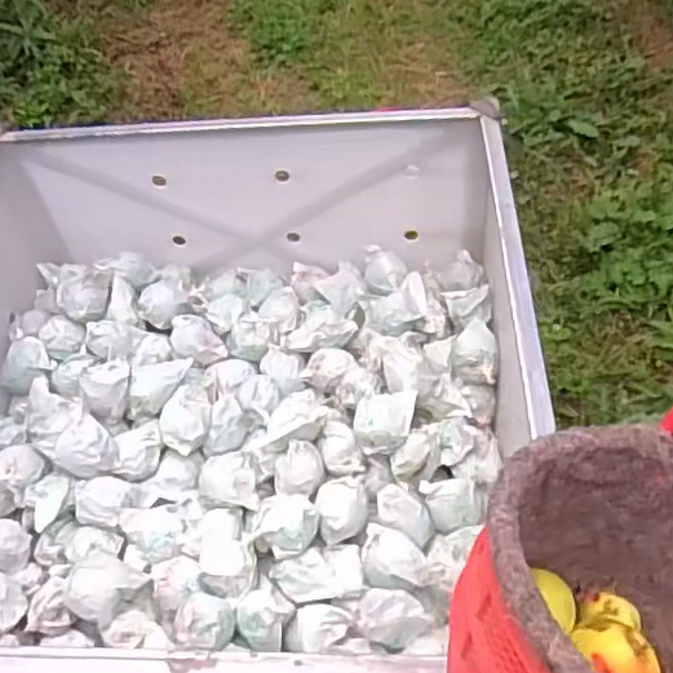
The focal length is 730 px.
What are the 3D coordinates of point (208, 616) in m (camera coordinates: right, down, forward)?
(-0.200, 0.437, 1.135)

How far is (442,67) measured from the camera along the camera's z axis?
2712 mm

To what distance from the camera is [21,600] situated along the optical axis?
120.2 cm

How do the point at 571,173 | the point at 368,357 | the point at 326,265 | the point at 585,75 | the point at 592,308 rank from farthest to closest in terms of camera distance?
the point at 585,75
the point at 571,173
the point at 592,308
the point at 326,265
the point at 368,357

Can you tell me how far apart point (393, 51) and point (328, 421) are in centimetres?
188.4

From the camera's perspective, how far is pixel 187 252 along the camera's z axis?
1.682 m

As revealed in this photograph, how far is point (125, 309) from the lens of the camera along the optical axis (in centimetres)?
153.2

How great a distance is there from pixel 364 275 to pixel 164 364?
1.533 feet

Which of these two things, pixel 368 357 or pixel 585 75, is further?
pixel 585 75

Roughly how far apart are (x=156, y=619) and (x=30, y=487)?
0.340 metres

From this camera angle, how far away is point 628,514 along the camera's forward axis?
0.688m

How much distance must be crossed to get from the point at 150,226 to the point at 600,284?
3.836 ft

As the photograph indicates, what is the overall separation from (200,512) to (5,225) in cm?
69.6

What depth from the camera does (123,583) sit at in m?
1.206

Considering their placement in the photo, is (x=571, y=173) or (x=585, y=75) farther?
(x=585, y=75)

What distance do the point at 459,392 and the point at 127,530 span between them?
664 millimetres

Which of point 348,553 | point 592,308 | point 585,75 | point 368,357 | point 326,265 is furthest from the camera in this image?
point 585,75

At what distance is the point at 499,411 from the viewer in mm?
1447

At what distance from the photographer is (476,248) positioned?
60.48 inches

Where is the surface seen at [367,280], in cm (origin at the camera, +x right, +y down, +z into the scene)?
(6.7, -12.1, 158.2)

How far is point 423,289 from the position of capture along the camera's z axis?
151.3 cm

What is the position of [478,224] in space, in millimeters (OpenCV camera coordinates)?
(294, -233, 1513)
